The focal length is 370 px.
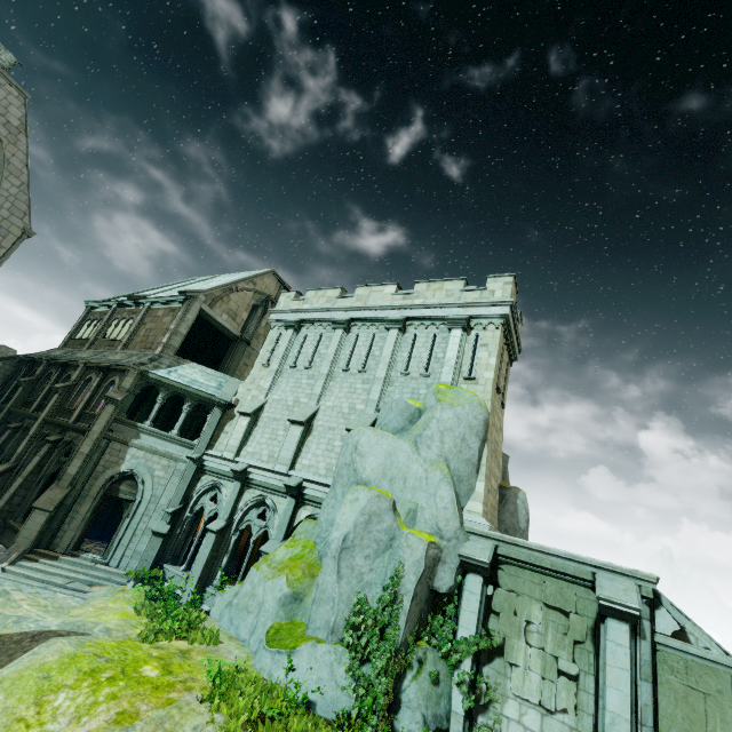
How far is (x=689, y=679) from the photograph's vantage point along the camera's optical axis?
858 centimetres

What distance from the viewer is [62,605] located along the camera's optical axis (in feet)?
42.0

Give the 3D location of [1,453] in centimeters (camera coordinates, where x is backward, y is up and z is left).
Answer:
(-2025, -484, 2016)

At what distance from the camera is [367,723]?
8.60 m

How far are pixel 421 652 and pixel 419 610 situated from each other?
983 millimetres

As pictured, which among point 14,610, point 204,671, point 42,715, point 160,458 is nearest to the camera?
point 42,715

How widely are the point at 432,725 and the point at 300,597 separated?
4.70 m

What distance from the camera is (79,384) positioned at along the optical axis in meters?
21.0

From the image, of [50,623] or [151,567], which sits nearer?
[50,623]

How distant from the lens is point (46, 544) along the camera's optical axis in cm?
1573

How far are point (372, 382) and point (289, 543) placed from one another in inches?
292

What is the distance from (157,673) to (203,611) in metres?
5.57

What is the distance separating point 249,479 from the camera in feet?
54.3

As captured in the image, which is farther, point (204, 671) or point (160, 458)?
point (160, 458)

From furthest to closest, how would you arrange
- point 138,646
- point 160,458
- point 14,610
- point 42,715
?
1. point 160,458
2. point 14,610
3. point 138,646
4. point 42,715

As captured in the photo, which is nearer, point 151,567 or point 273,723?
point 273,723

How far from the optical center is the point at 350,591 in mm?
10094

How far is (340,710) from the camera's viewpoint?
29.0 feet

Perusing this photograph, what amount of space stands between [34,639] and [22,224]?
19847mm

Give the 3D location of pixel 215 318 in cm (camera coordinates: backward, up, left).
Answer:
(-2353, 305, 967)

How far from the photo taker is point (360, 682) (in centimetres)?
898

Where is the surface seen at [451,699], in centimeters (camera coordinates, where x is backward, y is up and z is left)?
(-966, -880, -225)

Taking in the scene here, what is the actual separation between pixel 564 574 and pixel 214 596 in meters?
12.9
